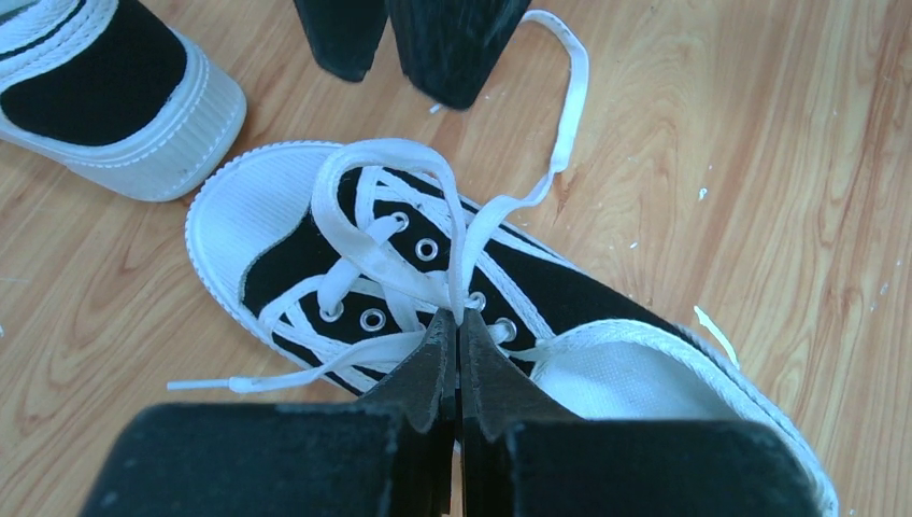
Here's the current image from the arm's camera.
Quick one: depth of the shoe near <122, 105>? The z-distance from the camera to the shoe near <122, 105> is 6.9 inches.
right of the claw: the shoe near <122, 105>? no
